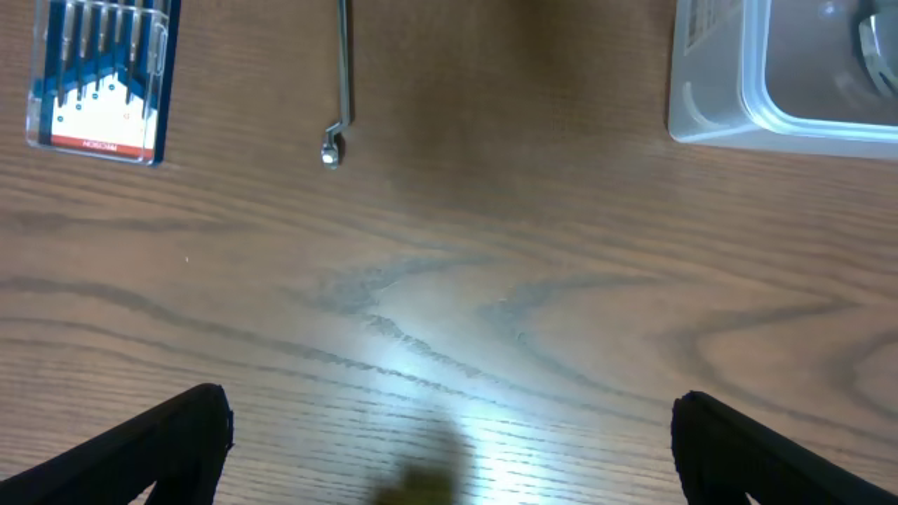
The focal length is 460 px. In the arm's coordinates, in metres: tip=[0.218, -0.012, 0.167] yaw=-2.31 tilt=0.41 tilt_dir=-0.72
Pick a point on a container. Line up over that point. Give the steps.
Container: at (780, 69)
Where the gripper would land: (452, 295)
Offset right in the picture ~ 0.187 m
Offset up in the picture ~ 0.134 m
Picture right, in the arm's axes = (cos(yaw), sin(yaw)) = (cos(-2.31), sin(-2.31)) = (-0.674, -0.739)
Picture up, in the arm's axes = (-sin(yaw), cos(yaw)) = (0.739, -0.674)
Move = offset right * picture right + offset up * picture up = 0.187 * (-0.674, -0.739) + 0.134 * (0.739, -0.674) = (-0.027, -0.229) m
Target = tip + move = (0.218, -0.012) + (-0.027, -0.229) = (0.191, -0.241) m
Distance to move = sqrt((-0.027)**2 + (-0.229)**2) = 0.231 m
Lined up before the move (within 0.02 m)? 0.231 >= 0.02, so no
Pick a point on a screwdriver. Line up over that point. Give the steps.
Screwdriver: at (66, 46)
Where the gripper would land: (452, 295)
Offset right in the picture ~ -0.228 m
Offset up in the picture ~ 0.143 m
Picture right, in the arm's axes = (cos(yaw), sin(yaw)) = (cos(-2.31), sin(-2.31)) = (-0.674, -0.739)
Picture up, in the arm's axes = (-sin(yaw), cos(yaw)) = (0.739, -0.674)
Move = offset right * picture right + offset up * picture up = -0.228 * (-0.674, -0.739) + 0.143 * (0.739, -0.674) = (0.259, 0.072) m
Target = tip + move = (0.218, -0.012) + (0.259, 0.072) = (0.477, 0.060) m
Distance to move = sqrt(0.259**2 + 0.072**2) = 0.269 m
Lined up before the move (within 0.02 m)? 0.269 >= 0.02, so no
